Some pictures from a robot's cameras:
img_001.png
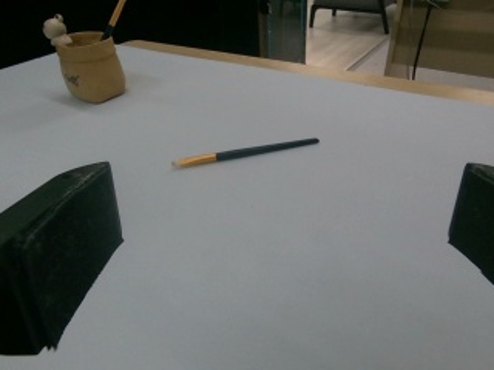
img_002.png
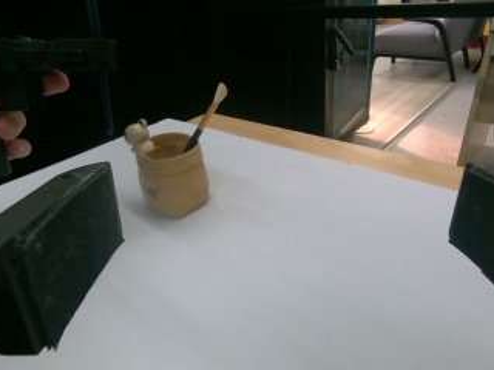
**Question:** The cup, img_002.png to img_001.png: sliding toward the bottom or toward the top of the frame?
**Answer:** toward the top

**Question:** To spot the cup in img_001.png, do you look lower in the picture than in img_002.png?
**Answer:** no

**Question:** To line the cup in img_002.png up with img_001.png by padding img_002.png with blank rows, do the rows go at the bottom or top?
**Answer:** bottom

